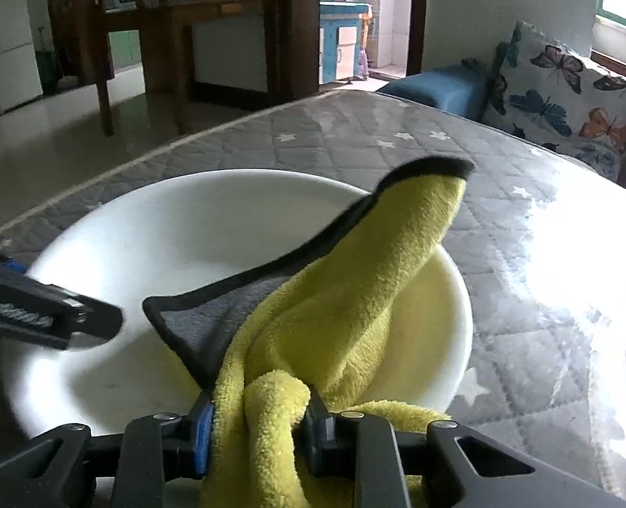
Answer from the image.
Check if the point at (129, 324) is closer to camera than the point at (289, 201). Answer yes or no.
Yes.
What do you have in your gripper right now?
I'm holding a yellow and grey cloth with a dark edge.
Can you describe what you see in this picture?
A black gripper holds a fuzzy yellow and grey cloth over a white bowl on a grey, star-patterned surface, with a butterfly-print cushion and wooden furniture in the background.
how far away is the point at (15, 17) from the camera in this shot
About 104.9 inches.
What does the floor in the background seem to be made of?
Shiny, pale tiles
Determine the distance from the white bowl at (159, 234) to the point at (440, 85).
About 49.3 inches.
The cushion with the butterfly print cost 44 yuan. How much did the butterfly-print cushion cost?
It cost 44 yuan.
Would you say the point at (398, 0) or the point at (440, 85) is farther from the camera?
The point at (398, 0).
